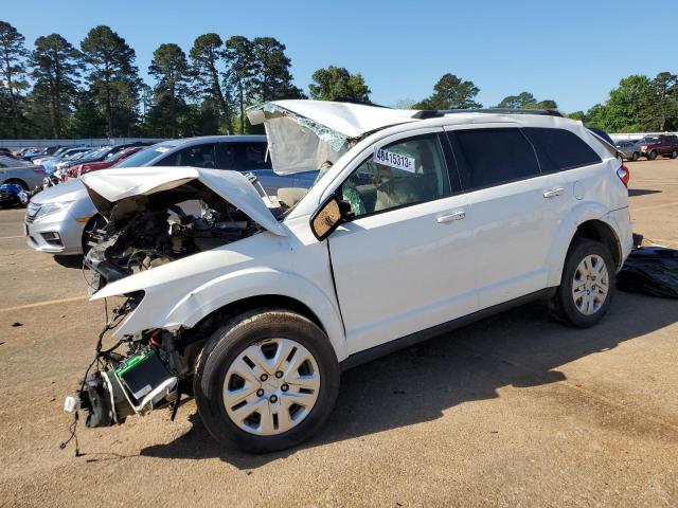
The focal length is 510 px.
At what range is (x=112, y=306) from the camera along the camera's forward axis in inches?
213

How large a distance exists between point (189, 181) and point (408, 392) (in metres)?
2.03

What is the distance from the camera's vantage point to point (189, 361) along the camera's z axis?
2.93m

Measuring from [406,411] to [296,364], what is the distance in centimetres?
88

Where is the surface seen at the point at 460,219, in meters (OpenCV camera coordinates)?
(0.85, -0.24, 3.56)

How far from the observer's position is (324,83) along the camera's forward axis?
238 ft

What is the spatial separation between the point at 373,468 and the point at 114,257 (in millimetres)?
2069

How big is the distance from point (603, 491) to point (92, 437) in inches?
114

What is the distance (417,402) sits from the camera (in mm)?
3400

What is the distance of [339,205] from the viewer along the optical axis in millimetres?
3072

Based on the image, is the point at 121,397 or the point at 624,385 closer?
the point at 121,397

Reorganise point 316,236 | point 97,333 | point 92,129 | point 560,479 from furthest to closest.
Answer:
point 92,129
point 97,333
point 316,236
point 560,479

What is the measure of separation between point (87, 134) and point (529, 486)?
85.0m

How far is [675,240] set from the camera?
789 cm

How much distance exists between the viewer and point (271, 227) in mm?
2951

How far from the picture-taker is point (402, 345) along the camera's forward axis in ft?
11.2

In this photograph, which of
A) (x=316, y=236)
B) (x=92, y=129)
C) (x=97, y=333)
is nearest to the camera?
(x=316, y=236)

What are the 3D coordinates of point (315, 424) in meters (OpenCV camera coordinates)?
(-0.14, 1.00, 2.97)

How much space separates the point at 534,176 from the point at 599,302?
1.37m

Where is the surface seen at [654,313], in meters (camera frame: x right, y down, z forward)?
(3.03, 0.58, 4.90)

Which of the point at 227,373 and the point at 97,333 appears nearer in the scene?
the point at 227,373

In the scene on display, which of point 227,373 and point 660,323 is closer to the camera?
point 227,373

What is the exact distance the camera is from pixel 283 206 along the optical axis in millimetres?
4137
